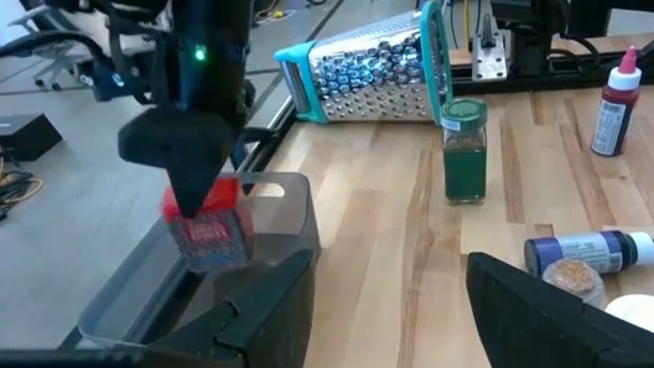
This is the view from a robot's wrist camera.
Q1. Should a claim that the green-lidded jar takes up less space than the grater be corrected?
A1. no

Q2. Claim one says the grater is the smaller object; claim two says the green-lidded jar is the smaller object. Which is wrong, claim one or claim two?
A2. claim one

